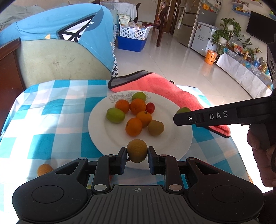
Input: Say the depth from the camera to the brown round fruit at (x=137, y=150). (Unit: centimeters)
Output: 13.9 cm
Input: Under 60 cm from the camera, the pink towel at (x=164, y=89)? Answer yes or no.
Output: yes
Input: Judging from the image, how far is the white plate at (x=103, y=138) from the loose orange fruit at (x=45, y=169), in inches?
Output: 4.5 in
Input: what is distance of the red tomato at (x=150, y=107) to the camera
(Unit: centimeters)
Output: 27.0 cm
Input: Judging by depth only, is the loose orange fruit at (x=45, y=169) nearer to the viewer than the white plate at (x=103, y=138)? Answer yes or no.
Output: yes
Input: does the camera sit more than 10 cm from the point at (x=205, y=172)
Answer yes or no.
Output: no
